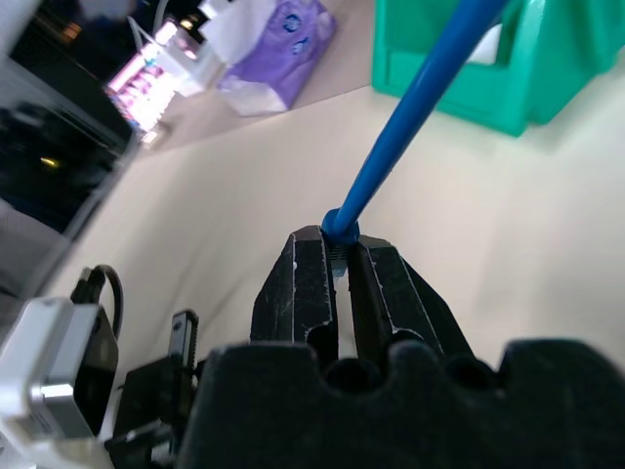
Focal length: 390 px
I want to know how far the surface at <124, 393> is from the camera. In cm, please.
19.1
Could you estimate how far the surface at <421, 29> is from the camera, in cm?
23.5
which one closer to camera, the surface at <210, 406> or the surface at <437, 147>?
surface at <210, 406>
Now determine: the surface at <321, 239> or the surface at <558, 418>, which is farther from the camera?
surface at <321, 239>
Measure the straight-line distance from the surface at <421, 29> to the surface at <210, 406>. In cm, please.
25.0
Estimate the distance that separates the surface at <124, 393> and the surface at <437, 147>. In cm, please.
21.5
